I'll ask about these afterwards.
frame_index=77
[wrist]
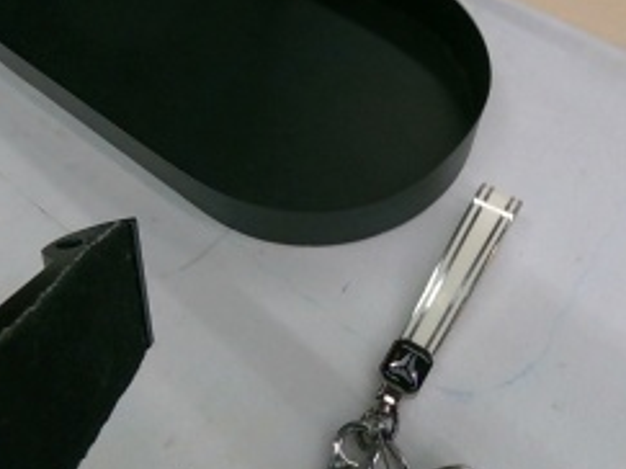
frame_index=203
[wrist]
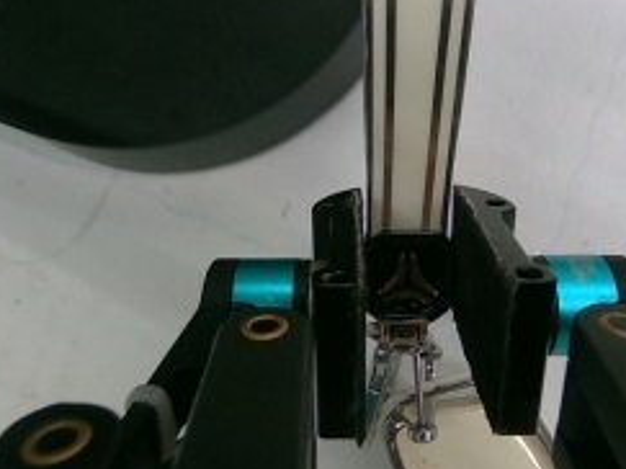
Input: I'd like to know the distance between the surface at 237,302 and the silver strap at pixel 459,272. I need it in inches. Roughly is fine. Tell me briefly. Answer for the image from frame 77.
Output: They're about 3 inches apart.
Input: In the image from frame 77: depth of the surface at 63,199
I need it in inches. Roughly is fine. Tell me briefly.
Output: The depth is 10 inches.
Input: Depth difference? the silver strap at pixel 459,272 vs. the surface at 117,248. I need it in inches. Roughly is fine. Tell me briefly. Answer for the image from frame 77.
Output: by 5 inches
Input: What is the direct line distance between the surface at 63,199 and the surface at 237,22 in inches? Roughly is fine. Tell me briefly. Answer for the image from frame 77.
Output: ~5 inches
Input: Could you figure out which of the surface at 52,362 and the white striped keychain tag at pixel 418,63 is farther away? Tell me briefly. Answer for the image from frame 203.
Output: The surface at 52,362 is further.
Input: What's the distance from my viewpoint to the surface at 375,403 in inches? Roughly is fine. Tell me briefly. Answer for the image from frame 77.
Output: Around 8 inches.
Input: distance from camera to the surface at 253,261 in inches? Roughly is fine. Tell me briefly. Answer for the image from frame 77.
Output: Somewhere near 9 inches.
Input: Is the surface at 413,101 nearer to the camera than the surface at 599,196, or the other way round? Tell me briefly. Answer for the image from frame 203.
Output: The surface at 413,101, I think.
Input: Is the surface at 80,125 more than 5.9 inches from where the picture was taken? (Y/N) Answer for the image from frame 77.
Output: Y
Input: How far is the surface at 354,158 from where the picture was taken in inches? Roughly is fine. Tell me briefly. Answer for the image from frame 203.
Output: Depth: 7 inches.
